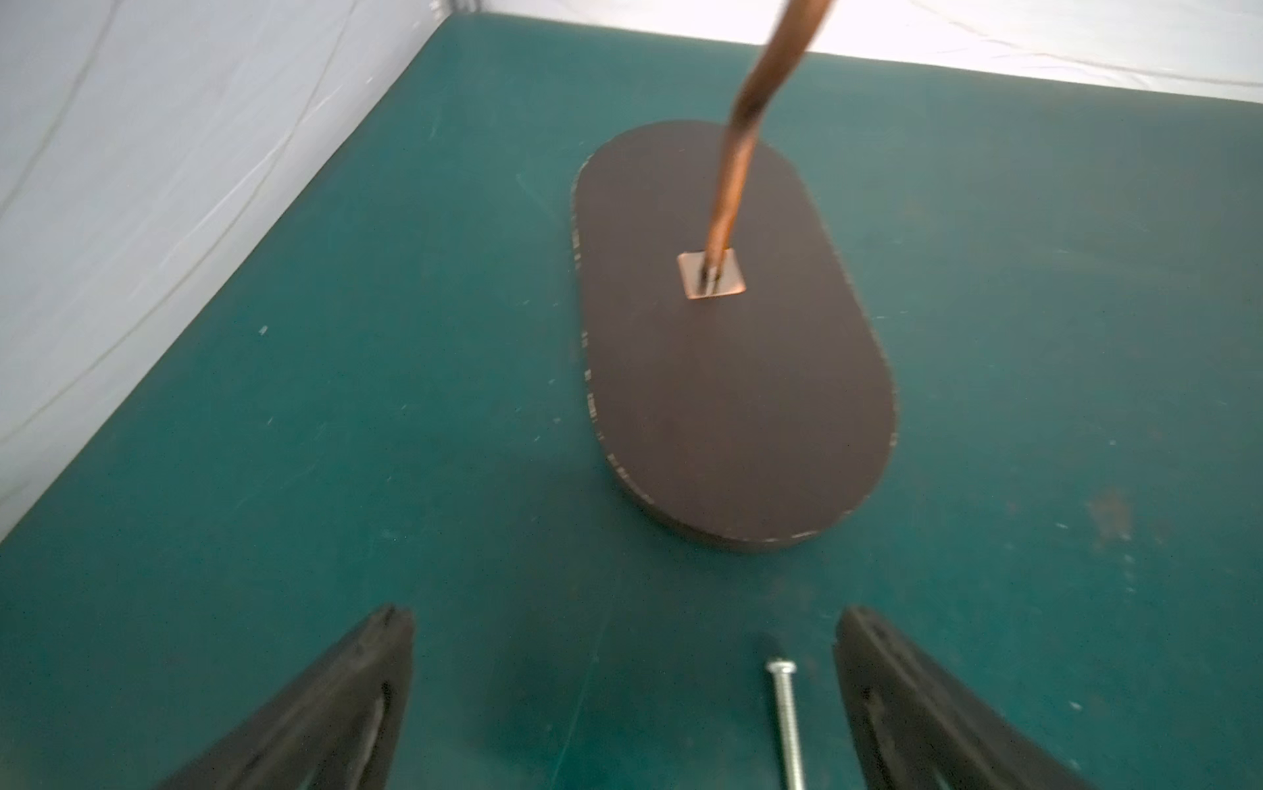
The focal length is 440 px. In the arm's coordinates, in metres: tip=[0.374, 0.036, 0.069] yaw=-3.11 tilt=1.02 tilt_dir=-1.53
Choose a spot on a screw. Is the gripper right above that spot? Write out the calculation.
Screw: pixel (783, 667)
Spot straight below the gripper: (631, 647)
Offset right in the image ≈ 0.048 m
Offset up in the image ≈ -0.006 m
Image right, in the arm's axes = (cos(yaw), sin(yaw)) = (cos(-3.11), sin(-3.11)) = (-1.000, -0.032)
Image up, in the arm's axes = (-sin(yaw), cos(yaw)) = (0.032, -1.000)
Move = offset right × image right + offset up × image up = 0.048 × (-1.000, -0.032) + (-0.006) × (0.032, -1.000) = (-0.048, 0.004) m
Target = tip + move = (0.374, 0.036) + (-0.048, 0.004) = (0.326, 0.040) m
Distance to move = √((-0.048)² + 0.004²) = 0.048 m
Lined up (within 0.02 m)? 0.048 ≥ 0.02, so no
